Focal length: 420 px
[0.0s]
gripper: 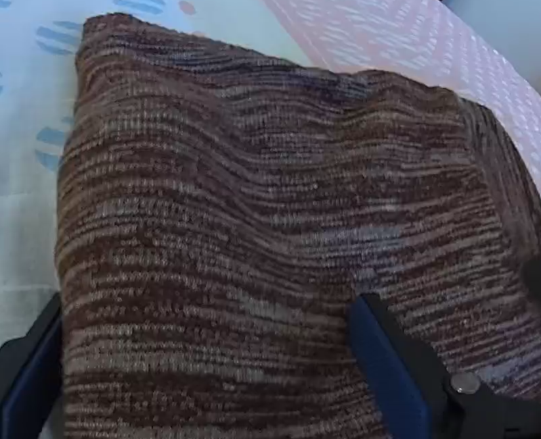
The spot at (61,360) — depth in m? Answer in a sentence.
In camera coordinates, the spot at (61,360) has a depth of 0.086 m.
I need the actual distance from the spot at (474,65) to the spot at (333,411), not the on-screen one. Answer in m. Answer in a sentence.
The segment joining the spot at (474,65) and the spot at (333,411) has a length of 0.417 m.
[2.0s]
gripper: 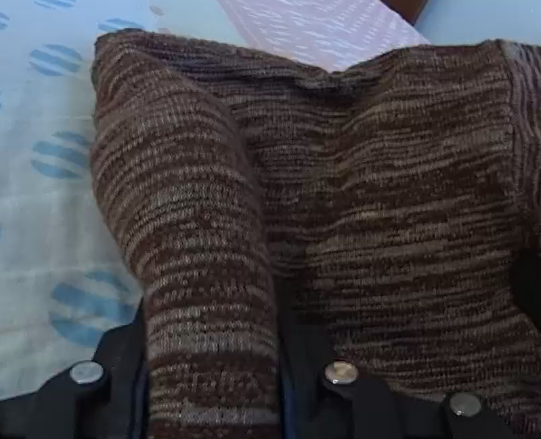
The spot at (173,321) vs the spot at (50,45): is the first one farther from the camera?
No
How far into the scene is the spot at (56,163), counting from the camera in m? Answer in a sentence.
The camera sees the spot at (56,163) at a depth of 0.166 m.
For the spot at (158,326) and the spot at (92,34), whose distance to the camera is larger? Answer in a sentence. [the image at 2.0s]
Of the spot at (158,326) and the spot at (92,34), the camera is farther from the spot at (92,34).
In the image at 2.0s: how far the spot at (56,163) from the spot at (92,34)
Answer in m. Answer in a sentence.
The estimated distance from the spot at (92,34) to the spot at (56,163) is 0.125 m.
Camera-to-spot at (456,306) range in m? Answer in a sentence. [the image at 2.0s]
The z-distance from the camera to the spot at (456,306) is 0.132 m.
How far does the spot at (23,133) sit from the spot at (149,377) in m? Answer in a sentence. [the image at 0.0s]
distance from the spot at (149,377) to the spot at (23,133) is roughly 0.120 m
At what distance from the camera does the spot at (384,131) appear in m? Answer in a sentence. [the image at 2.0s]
The spot at (384,131) appears at a camera distance of 0.160 m.
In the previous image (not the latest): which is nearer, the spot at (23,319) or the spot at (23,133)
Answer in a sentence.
Comparing the spot at (23,319) and the spot at (23,133), the smaller distance from the camera belongs to the spot at (23,319).
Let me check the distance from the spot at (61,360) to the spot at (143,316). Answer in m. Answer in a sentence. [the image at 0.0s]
A string stretched from the spot at (61,360) to the spot at (143,316) would measure 0.026 m.
